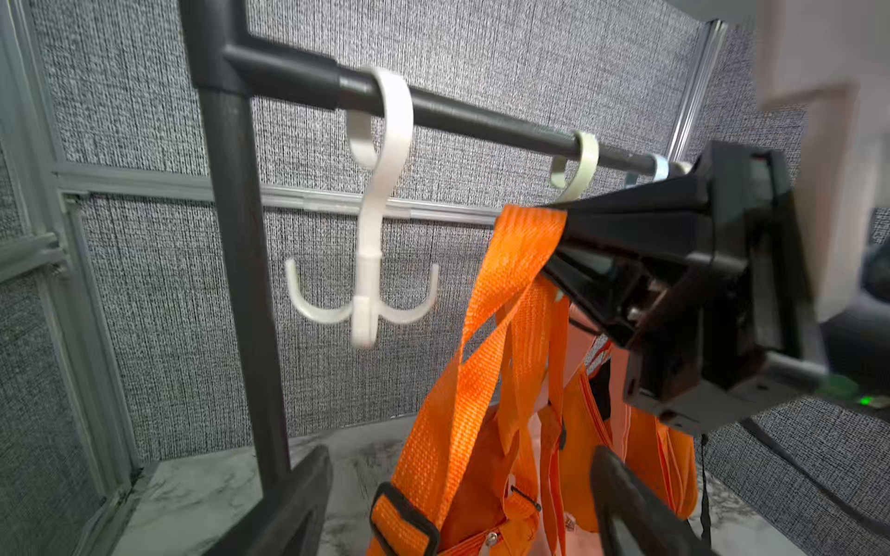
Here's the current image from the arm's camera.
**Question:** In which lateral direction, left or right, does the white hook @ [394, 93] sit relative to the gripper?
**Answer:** left

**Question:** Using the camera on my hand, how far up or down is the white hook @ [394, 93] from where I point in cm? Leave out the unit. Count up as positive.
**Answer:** +9.5

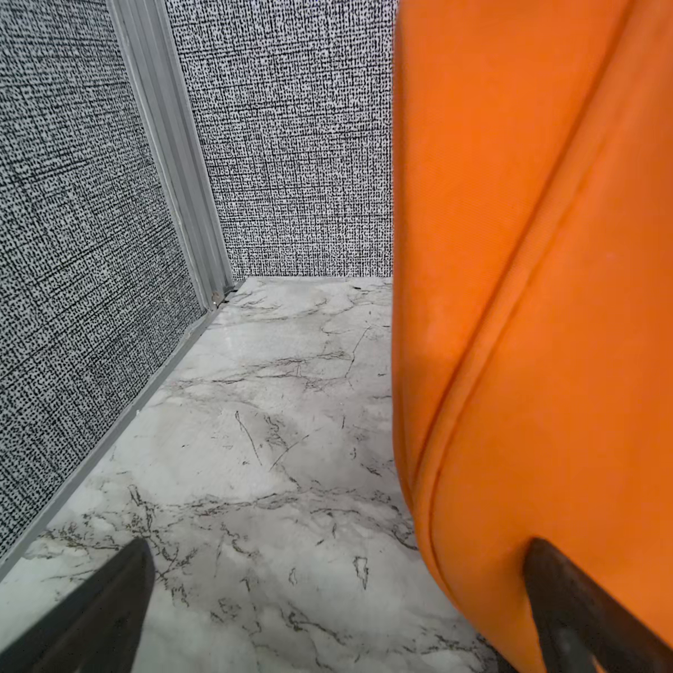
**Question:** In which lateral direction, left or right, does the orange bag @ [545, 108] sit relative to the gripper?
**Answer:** right

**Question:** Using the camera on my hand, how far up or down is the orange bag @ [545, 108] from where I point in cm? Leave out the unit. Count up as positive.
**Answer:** +9.3

